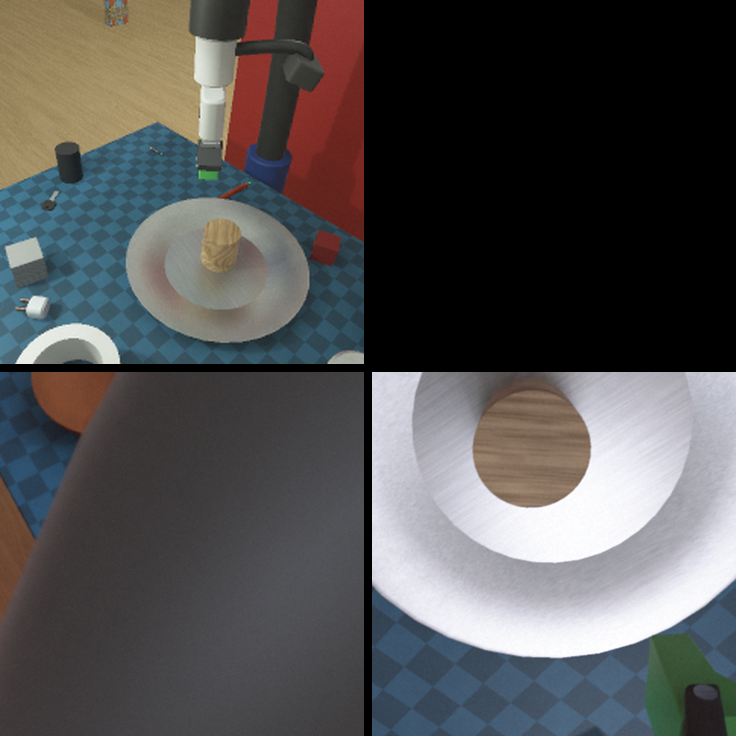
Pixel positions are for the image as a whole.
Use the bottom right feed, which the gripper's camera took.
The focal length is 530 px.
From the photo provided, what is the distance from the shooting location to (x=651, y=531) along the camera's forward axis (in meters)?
0.312

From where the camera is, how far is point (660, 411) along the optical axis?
0.939ft

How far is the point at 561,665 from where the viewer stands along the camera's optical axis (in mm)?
352

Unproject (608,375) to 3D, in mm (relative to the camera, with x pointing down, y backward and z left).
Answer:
(-94, -277, -29)

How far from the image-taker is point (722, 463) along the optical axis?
0.294 meters

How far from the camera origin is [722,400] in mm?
282

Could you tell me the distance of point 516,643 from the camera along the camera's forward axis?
0.320 metres

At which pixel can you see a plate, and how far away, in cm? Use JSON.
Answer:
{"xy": [647, 493], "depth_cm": 30.4}

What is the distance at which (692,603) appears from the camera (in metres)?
0.316

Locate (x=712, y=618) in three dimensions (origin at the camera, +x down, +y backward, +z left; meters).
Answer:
(0.040, -0.344, -0.100)

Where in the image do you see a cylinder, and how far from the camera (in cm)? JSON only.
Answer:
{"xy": [531, 444], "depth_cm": 23.0}

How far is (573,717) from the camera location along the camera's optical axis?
1.211 feet
